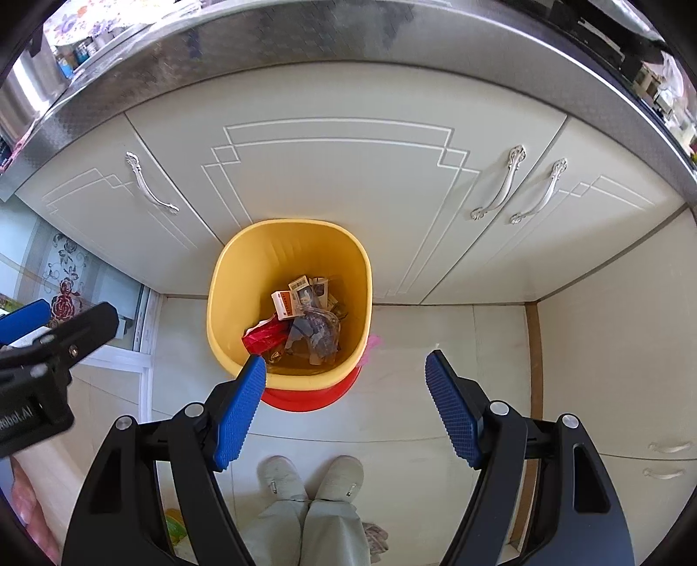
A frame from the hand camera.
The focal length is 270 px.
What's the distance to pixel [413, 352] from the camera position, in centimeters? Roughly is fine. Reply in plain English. From the viewpoint of this photo, pixel [413, 352] is 75 cm away.
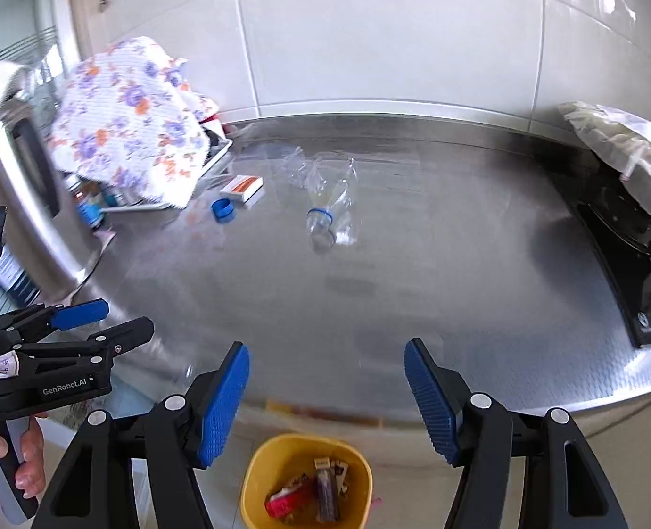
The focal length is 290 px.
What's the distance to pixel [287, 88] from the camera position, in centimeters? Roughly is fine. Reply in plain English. From the viewpoint of this photo, pixel [287, 88] is 51 cm away.
